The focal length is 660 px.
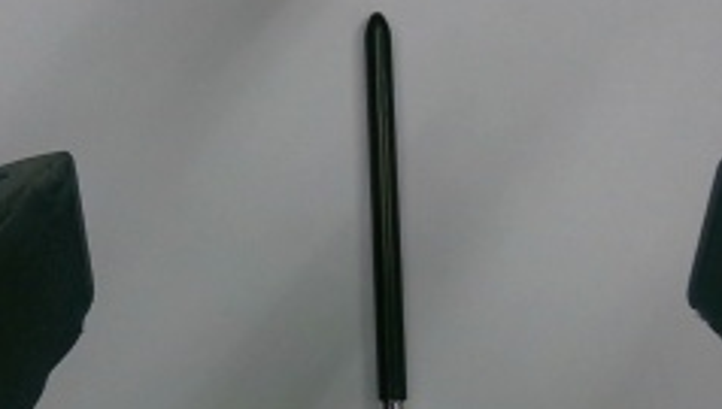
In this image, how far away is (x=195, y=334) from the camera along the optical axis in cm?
16.8

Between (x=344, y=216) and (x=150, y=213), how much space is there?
5.1 cm

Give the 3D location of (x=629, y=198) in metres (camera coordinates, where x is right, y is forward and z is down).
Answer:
(0.074, 0.183, -0.002)

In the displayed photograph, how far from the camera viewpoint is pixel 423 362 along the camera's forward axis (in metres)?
0.17

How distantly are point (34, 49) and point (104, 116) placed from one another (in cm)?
2.7

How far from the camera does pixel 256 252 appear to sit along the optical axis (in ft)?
0.56

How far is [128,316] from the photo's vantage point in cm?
16.7

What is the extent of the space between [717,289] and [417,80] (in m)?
0.11

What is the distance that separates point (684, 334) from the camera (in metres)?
0.18

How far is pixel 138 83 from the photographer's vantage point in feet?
0.58

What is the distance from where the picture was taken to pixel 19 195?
74 millimetres

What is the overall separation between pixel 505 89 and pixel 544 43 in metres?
0.02

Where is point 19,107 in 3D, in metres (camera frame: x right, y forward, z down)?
(-0.091, 0.173, -0.026)

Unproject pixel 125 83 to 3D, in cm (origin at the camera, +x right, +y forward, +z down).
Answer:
(-6.4, 17.6, -3.3)

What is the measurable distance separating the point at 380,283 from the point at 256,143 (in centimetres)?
5.0

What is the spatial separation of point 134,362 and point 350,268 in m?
0.06

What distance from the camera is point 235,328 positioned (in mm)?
169

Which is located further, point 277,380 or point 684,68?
point 684,68

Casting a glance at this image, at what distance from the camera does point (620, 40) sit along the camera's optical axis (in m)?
0.19
